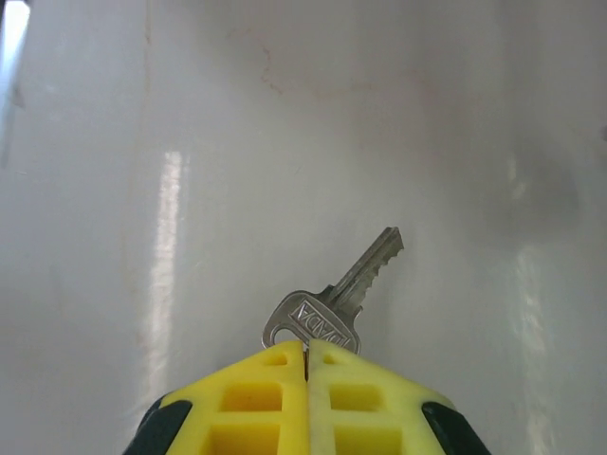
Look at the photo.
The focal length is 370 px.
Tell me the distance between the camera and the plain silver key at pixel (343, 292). Around 12.5 cm.
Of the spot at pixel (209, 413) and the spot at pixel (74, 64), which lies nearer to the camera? The spot at pixel (209, 413).
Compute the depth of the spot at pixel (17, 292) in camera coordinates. Around 13.6 cm.
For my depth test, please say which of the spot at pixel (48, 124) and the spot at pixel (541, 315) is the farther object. The spot at pixel (48, 124).
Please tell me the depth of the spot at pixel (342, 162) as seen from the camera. Around 14.2 cm.
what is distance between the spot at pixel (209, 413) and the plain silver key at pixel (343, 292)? Around 7.1 cm.
